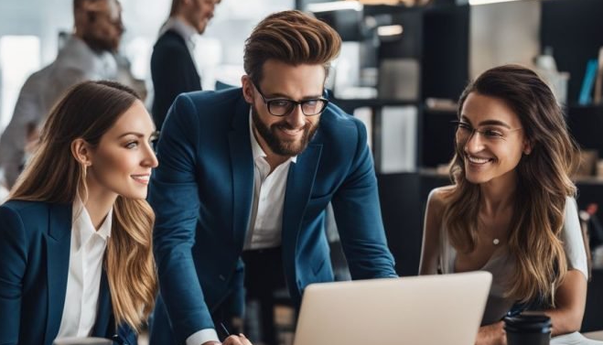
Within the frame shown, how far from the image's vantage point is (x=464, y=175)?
2.95m

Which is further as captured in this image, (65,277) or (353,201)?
(353,201)

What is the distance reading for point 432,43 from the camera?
7.56 meters

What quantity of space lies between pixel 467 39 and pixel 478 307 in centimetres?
555

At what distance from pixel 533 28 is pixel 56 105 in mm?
5054

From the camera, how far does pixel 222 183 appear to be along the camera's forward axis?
2939mm

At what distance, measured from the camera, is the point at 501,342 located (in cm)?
251

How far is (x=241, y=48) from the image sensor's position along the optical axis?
25.9 ft

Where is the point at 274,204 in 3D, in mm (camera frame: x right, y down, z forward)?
(-76, 88, 3056)

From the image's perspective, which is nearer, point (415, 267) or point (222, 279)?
point (222, 279)

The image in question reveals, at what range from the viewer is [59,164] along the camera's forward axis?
2548 millimetres

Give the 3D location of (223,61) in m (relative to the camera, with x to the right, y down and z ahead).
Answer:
(-0.54, -0.78, 7.77)

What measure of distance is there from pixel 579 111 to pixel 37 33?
11.1 feet

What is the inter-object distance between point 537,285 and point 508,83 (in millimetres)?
531

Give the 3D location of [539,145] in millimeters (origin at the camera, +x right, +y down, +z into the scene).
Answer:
(609, -67, 2883)

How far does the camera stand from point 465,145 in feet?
9.49

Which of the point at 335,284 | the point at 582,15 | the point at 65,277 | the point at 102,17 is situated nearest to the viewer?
the point at 335,284

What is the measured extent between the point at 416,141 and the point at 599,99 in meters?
1.33

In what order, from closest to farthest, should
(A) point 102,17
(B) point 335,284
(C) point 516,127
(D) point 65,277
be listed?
1. (B) point 335,284
2. (D) point 65,277
3. (C) point 516,127
4. (A) point 102,17

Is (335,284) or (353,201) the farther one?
(353,201)

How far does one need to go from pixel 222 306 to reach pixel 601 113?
4170mm

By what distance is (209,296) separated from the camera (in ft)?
10.0

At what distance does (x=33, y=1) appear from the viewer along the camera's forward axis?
6906 millimetres
